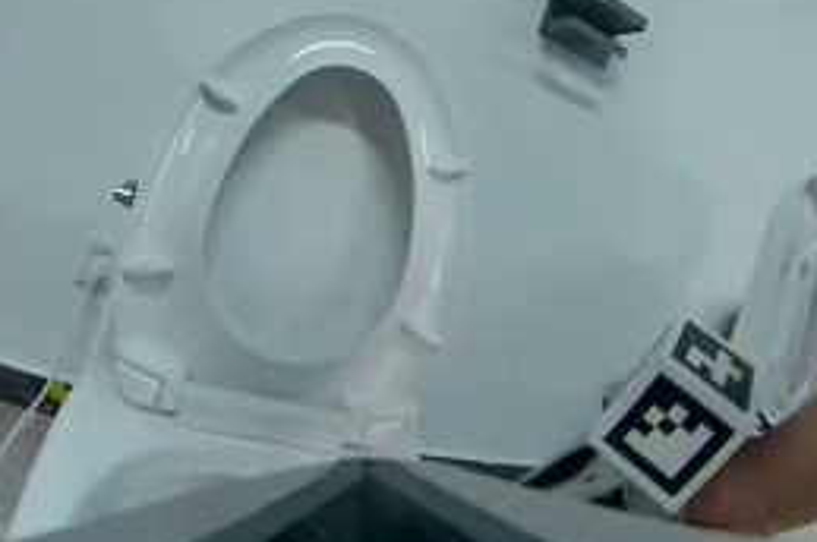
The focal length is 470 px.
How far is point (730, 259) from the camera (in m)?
1.101
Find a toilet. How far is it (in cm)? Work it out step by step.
Pixel: (288, 278)
Edge pixels: (127, 254), (426, 371)
Apparent size = √((426 − 127)² + (371 − 254)²) = 321 px
Actual size ≈ 33.9 cm
Distance = focal length × actual size ÷ apparent size = 470 × 33.9 ÷ 321 = 49.6 cm
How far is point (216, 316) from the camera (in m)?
0.449
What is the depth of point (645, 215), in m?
1.007
